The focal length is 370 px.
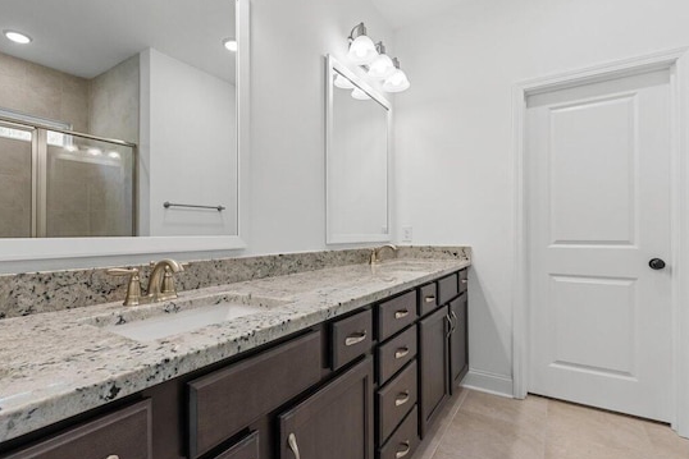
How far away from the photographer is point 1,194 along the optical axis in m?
0.81

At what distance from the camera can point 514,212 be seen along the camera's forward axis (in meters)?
2.39

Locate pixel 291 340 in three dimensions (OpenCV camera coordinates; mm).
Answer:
(-122, 253, 828)

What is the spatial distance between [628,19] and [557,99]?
0.48 meters

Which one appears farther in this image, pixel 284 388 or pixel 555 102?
pixel 555 102

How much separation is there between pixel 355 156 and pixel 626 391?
205 cm

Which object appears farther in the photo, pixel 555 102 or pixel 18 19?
pixel 555 102

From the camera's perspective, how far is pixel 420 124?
2758 millimetres

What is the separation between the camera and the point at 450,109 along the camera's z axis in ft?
8.70

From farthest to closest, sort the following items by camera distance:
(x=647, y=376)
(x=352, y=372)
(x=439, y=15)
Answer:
(x=439, y=15) > (x=647, y=376) > (x=352, y=372)

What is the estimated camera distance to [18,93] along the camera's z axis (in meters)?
0.84

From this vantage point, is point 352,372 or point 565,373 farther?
point 565,373

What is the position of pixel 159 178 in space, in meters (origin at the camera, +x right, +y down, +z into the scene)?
(-0.60, -0.16, 1.16)

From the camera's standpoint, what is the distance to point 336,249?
2.05 m

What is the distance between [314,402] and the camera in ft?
2.88

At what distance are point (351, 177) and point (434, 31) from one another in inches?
52.9

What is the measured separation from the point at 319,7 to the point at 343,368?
1.83m

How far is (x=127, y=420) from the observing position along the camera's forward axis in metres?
0.48

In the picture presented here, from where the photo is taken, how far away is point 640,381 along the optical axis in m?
2.15

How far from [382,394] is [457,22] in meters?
2.52

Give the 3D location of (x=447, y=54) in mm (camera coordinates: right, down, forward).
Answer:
(712, -1225, 2678)

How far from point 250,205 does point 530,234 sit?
1839 mm

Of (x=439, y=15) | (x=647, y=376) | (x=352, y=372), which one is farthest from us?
(x=439, y=15)
